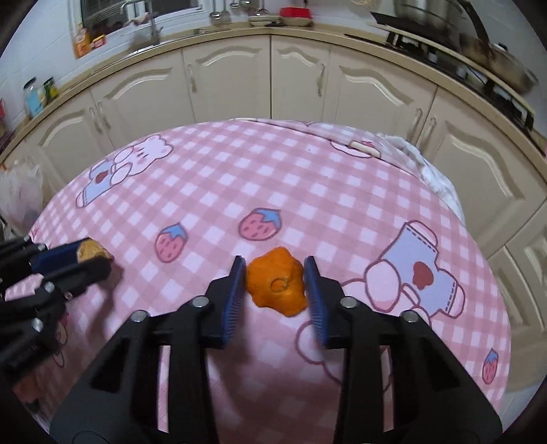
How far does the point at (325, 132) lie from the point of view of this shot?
The z-distance from the camera to the point at (325, 132) is 210 millimeters.
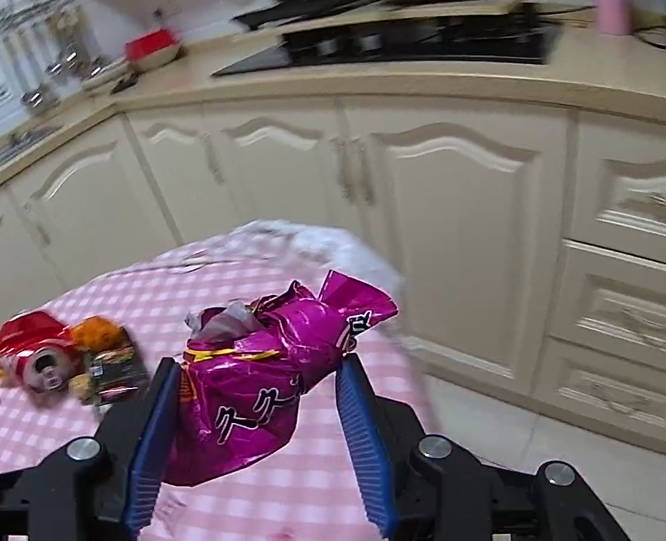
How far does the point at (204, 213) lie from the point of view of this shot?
The z-distance from the camera to the point at (204, 213) is 1250 millimeters.
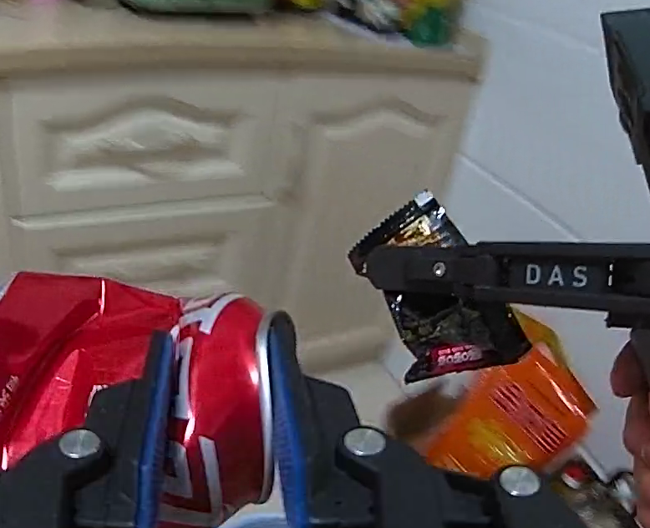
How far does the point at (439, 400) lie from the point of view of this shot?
The z-distance from the camera to the point at (439, 400) is 1109 millimeters.
